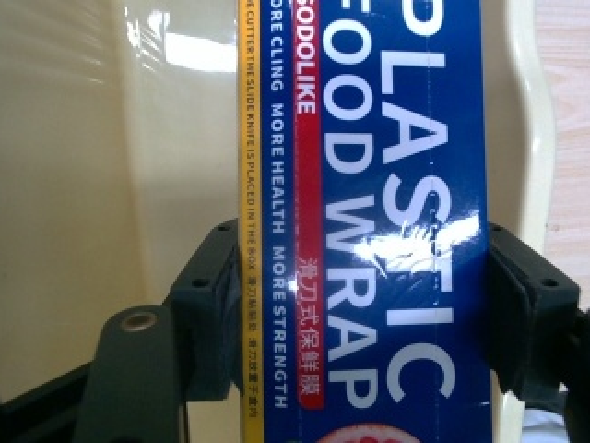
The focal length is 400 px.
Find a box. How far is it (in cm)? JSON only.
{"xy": [386, 139], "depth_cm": 8.3}
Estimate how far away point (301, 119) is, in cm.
8.2
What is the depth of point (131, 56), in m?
0.22
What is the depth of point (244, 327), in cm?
8.2
